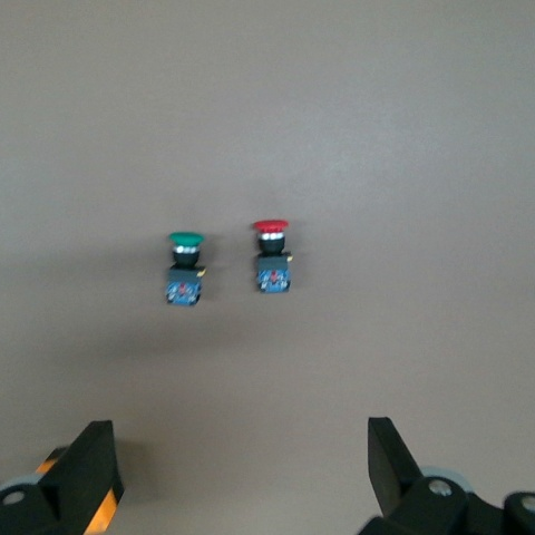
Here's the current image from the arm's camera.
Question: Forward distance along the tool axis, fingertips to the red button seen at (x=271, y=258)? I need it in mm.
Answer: It's 317 millimetres.

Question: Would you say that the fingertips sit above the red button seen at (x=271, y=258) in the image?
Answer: Nope.

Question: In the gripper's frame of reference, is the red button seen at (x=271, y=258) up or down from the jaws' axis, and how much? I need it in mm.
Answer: The gripper should go 36 millimetres up.

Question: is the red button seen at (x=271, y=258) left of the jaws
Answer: nope

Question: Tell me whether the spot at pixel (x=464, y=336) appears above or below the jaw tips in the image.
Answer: In the image, the spot at pixel (x=464, y=336) is above the jaw tips.

